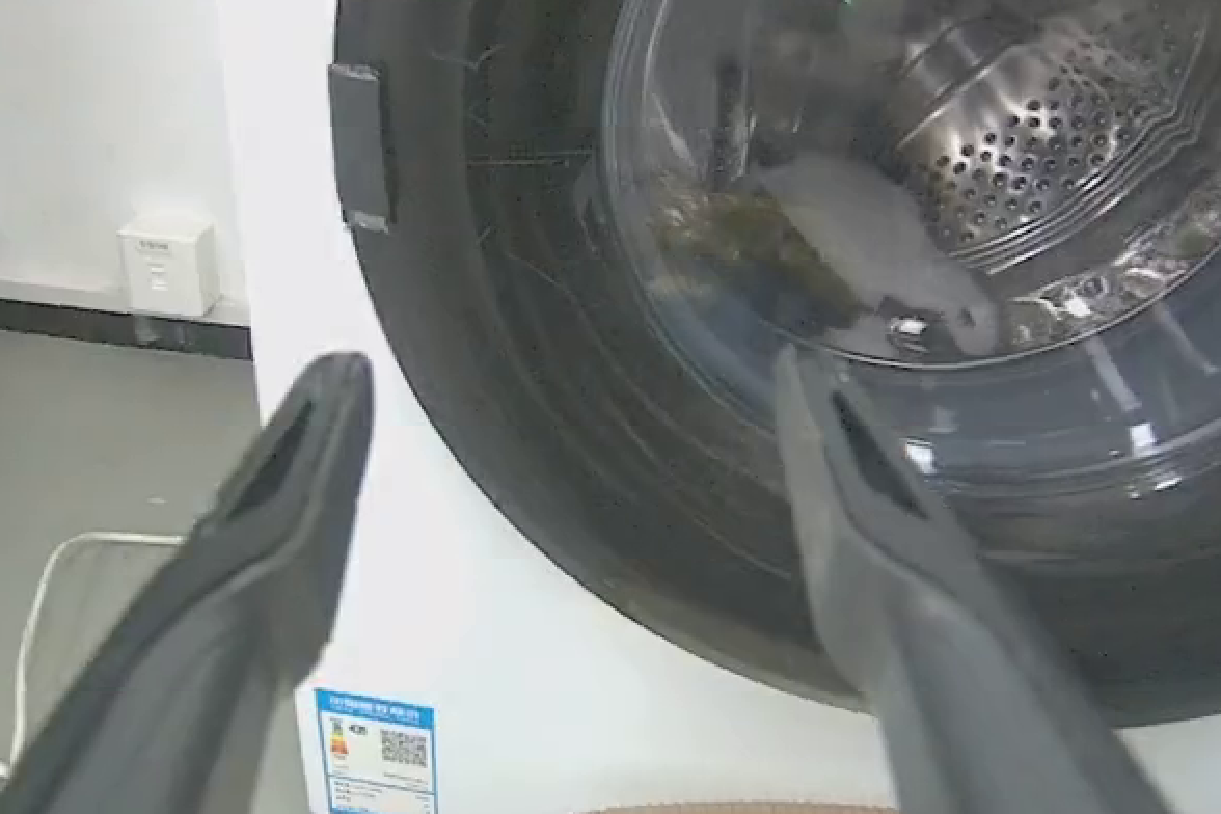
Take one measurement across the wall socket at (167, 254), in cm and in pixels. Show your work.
Real size ~ 11.5 cm
Edges: (166, 214), (169, 315)
Apparent size = sqrt((169 - 166)**2 + (315 - 214)**2) = 101 px
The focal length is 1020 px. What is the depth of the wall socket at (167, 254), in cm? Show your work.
Distance = focal length * real size / apparent size = 1020 * 11.5 / 101 = 116.1 cm
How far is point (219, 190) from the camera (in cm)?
106.5
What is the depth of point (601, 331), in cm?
41.3
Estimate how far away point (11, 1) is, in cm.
100.6
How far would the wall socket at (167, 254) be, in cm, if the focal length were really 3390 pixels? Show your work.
Distance = focal length * real size / apparent size = 3390 * 11.5 / 101 = 386.0 cm
